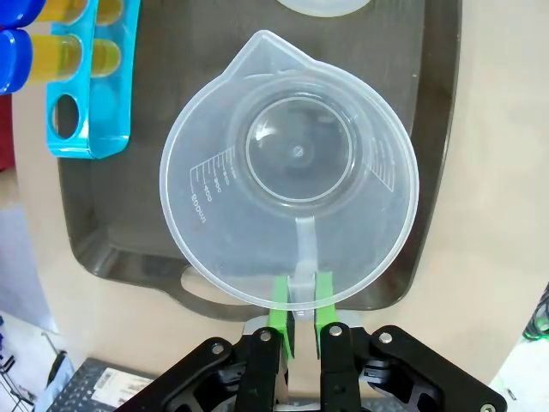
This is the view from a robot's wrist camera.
Prompt: Who's farther from the camera here, the jug @ (291, 162) or pixel (350, 231)?
Response: Of the jug @ (291, 162) and pixel (350, 231), the camera is farther from the jug @ (291, 162).

Prompt: Who's farther from the camera here, pixel (277, 398) or pixel (440, 313)?
Response: Of pixel (277, 398) and pixel (440, 313), the camera is farther from pixel (440, 313).

Prompt: Who's farther from the camera here, pixel (521, 118) or pixel (519, 301)?
Response: Of pixel (521, 118) and pixel (519, 301), the camera is farther from pixel (519, 301).

Prompt: Who's farther from the camera here, pixel (195, 143) or pixel (88, 233)?
Response: Of pixel (195, 143) and pixel (88, 233), the camera is farther from pixel (88, 233).

Prompt: Find the distance between the jug @ (291, 162) and pixel (195, 143). Measure in cm.
Response: The distance separating the jug @ (291, 162) and pixel (195, 143) is roughly 9.6 centimetres.

